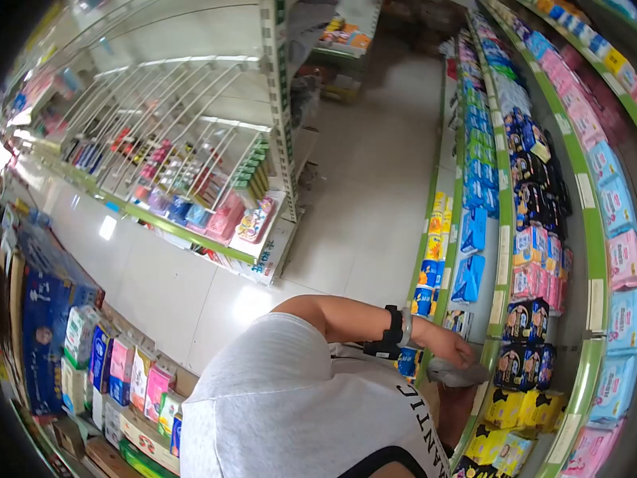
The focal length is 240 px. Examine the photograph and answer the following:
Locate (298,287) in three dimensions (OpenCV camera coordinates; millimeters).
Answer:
(-119, 280, 1388)

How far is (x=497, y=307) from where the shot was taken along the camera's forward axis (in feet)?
1.798

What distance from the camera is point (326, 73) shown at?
1.590 metres

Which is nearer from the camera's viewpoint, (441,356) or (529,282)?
(441,356)

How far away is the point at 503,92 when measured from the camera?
75.5cm

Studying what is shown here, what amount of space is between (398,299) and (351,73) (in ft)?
5.742

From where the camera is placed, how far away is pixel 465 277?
867mm

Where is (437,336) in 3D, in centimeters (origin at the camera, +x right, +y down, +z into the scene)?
(21.1, 17.7, 37.7)

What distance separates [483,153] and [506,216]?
0.608 m

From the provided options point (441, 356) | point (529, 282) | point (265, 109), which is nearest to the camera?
point (441, 356)

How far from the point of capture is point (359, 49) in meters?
1.344

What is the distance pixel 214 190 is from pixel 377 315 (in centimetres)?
71.1

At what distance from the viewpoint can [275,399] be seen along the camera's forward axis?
0.433ft

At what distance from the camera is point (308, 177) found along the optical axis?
1415 millimetres

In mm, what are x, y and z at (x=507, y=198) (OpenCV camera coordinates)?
(649, -142, 650)

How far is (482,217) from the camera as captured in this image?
92.0 centimetres

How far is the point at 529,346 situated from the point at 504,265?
0.274 metres

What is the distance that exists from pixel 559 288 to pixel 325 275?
1.181m

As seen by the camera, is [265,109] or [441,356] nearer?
[441,356]

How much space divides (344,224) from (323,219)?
13.3 cm

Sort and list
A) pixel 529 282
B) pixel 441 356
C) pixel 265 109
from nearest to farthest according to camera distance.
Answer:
pixel 441 356 < pixel 529 282 < pixel 265 109

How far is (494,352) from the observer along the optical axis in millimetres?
508
